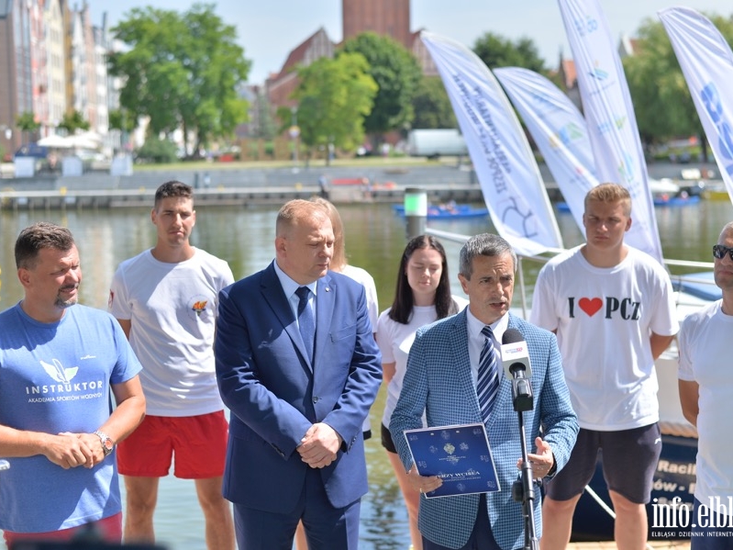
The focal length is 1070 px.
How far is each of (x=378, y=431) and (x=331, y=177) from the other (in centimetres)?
5568

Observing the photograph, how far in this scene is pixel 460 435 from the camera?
371 centimetres

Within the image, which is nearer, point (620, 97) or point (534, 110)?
point (620, 97)

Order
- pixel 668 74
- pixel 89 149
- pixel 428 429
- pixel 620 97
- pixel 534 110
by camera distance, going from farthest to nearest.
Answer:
1. pixel 89 149
2. pixel 668 74
3. pixel 534 110
4. pixel 620 97
5. pixel 428 429

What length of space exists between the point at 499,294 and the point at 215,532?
2.51 meters

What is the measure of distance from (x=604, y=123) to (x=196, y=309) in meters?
4.12

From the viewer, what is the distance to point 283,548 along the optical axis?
4194mm

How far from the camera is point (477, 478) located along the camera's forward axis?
3.77 meters

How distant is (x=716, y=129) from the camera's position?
7499 mm

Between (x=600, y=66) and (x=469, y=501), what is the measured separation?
535 cm

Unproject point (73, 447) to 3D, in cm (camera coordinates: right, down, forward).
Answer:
(-107, 63, 392)

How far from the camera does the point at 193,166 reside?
75.4 metres

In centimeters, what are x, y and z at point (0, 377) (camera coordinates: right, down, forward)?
(-134, 38, 394)

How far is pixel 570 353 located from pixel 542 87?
21.3 feet

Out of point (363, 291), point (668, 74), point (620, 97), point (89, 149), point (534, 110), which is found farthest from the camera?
point (89, 149)

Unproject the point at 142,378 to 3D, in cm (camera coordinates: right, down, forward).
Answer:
(-114, 53, 546)

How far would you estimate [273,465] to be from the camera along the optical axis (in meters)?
4.15

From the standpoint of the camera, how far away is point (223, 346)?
418cm

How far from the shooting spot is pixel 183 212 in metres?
5.39

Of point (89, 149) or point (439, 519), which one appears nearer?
point (439, 519)

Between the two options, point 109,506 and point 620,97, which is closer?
point 109,506

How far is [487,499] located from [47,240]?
1.88 meters

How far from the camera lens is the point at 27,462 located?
3.97 meters
